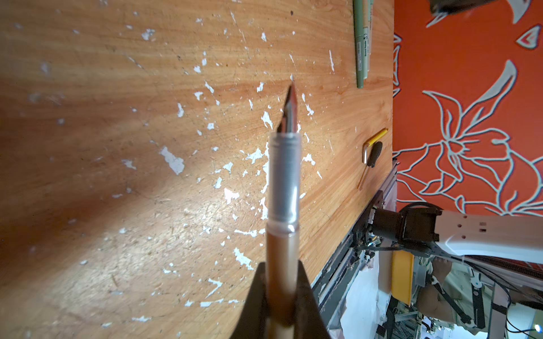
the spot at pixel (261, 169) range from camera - 196 mm
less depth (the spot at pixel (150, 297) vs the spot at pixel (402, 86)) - the spot at pixel (150, 297)
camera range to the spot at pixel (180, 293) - 144 mm
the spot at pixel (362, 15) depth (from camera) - 326 mm
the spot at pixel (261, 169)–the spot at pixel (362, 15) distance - 320 mm
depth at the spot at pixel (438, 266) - 1167 mm
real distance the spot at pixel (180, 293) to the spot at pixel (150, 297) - 21 mm
